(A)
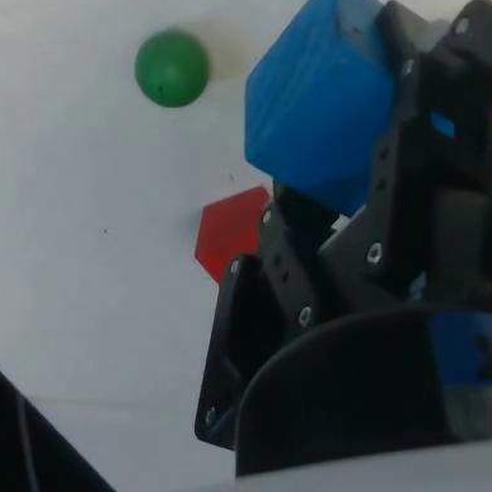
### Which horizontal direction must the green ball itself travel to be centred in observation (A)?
right

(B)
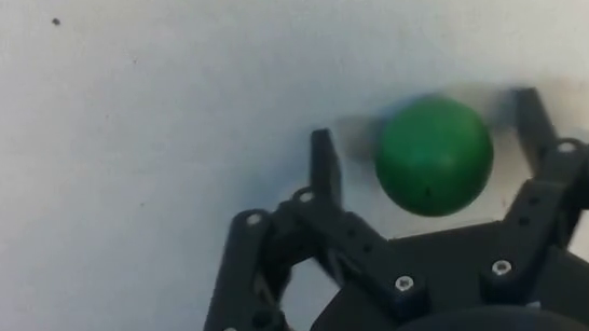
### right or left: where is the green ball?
right

